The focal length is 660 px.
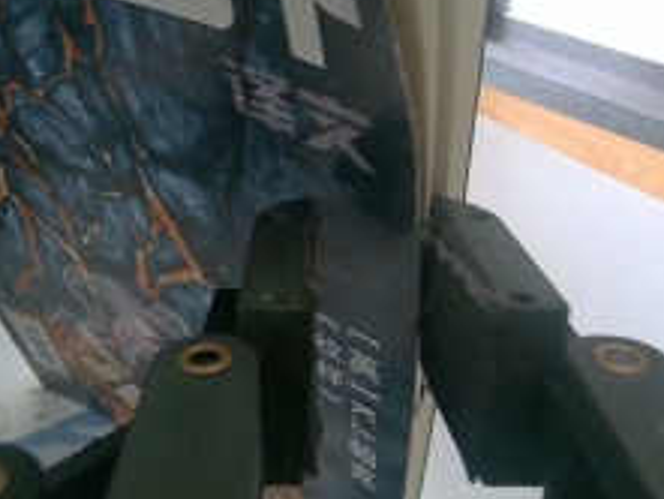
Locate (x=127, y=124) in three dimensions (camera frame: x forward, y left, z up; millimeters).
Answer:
(130, 41, 25)

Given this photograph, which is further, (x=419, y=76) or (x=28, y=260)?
(x=28, y=260)

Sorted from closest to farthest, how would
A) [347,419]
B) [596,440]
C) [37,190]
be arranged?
1. [596,440]
2. [347,419]
3. [37,190]

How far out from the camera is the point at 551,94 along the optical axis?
1787 mm

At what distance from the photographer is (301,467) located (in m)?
0.080

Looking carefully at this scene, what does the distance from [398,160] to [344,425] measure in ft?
0.268

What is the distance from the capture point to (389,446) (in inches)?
5.57

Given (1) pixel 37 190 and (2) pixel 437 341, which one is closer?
(2) pixel 437 341

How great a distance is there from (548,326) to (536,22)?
203.1 centimetres

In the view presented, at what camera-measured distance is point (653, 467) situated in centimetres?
5.6

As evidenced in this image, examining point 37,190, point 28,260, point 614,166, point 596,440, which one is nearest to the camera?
point 596,440

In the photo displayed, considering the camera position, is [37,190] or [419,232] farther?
[37,190]

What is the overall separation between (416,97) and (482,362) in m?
0.033

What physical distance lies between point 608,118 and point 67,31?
69.88 inches

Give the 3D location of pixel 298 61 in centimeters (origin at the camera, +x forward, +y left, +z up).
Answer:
(8.6, 0.4, 2.5)

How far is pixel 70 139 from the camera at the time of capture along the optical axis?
155 millimetres

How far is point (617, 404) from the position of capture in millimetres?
64

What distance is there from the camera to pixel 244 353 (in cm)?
7.1

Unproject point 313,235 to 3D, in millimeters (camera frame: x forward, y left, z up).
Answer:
(97, 3, 2)

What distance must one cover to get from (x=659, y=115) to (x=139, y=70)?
1.832 metres

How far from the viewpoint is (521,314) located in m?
0.073

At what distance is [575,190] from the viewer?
1.397 feet

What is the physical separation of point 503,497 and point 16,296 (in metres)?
0.210
